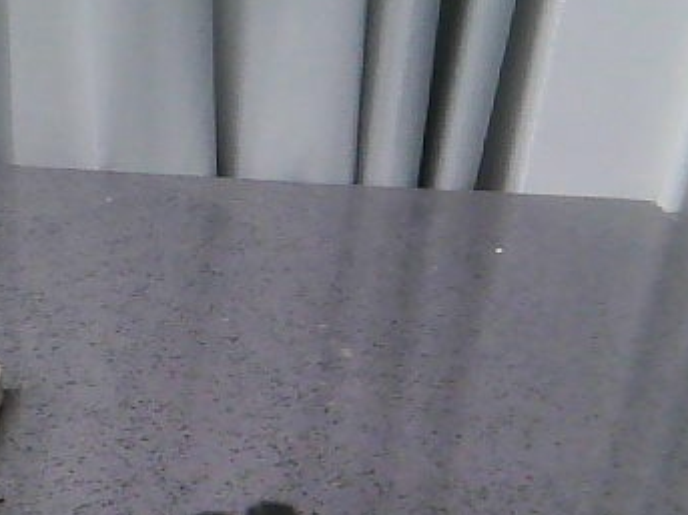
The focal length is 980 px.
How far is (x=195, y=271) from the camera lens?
2.003 feet

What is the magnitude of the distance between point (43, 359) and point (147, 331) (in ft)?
0.204

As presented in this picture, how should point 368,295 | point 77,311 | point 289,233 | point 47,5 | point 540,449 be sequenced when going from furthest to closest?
point 47,5, point 289,233, point 368,295, point 77,311, point 540,449

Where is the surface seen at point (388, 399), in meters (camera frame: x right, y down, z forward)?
(0.022, 0.072, 0.494)

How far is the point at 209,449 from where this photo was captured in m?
0.435

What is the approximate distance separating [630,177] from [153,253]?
0.401 metres

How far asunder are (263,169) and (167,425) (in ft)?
1.216

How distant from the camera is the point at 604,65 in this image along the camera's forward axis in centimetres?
77.1

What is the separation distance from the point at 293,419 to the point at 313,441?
20 mm

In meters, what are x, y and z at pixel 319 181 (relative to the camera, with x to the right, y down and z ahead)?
(-0.019, -0.060, 0.786)

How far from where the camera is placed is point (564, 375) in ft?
1.763

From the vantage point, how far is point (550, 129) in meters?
0.791

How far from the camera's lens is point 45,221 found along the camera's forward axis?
25.78 inches

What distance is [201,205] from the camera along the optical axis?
0.713 metres

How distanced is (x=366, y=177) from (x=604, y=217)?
0.184 metres

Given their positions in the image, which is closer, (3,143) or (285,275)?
(285,275)

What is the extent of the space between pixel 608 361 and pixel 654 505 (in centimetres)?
13.1

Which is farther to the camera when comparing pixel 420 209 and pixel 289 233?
pixel 420 209

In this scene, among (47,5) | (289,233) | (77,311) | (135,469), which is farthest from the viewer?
(47,5)

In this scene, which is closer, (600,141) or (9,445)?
(9,445)

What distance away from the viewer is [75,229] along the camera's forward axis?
2.131 feet

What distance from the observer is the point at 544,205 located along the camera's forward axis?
0.788 meters

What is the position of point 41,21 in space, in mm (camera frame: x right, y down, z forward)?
(-228, -178, 734)
